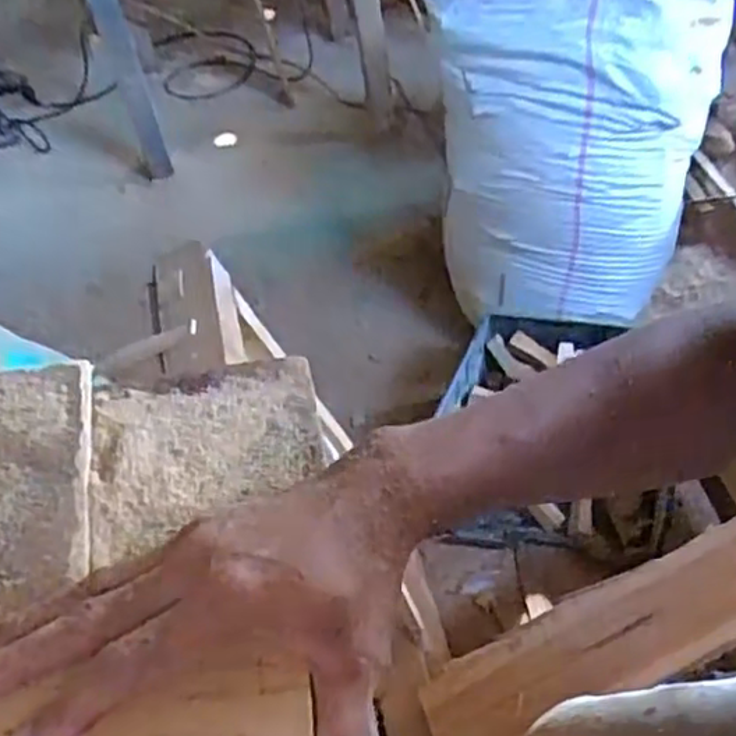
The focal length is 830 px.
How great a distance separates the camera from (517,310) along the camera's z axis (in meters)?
1.549

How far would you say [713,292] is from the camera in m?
1.718

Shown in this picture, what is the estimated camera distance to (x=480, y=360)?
143.9 centimetres

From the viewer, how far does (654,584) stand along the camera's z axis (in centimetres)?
98.1

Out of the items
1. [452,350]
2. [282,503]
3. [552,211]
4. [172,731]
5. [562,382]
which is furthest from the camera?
[452,350]

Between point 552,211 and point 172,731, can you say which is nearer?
point 172,731

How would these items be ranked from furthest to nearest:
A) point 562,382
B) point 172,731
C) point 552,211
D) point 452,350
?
point 452,350
point 552,211
point 562,382
point 172,731

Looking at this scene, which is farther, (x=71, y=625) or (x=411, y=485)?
(x=411, y=485)

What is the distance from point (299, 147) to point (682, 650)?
168.5 centimetres

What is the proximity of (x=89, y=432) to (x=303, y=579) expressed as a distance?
21.1cm

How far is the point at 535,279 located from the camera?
4.944ft

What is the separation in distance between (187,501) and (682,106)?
3.766 feet

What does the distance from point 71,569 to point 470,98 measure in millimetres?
1106

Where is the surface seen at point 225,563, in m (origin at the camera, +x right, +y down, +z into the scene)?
(-0.056, 0.080, 0.338)

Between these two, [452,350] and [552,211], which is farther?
[452,350]

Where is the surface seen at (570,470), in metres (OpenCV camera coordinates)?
(0.100, 0.050, 0.396)

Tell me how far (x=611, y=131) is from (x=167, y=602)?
3.820 feet

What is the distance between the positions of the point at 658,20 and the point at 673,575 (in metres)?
0.784

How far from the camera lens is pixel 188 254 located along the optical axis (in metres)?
1.156

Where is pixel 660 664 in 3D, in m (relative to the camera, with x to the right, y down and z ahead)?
(0.351, 0.354, 0.921)

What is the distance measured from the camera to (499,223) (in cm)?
142.7

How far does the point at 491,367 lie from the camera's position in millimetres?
1468

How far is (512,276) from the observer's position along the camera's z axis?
150.6cm
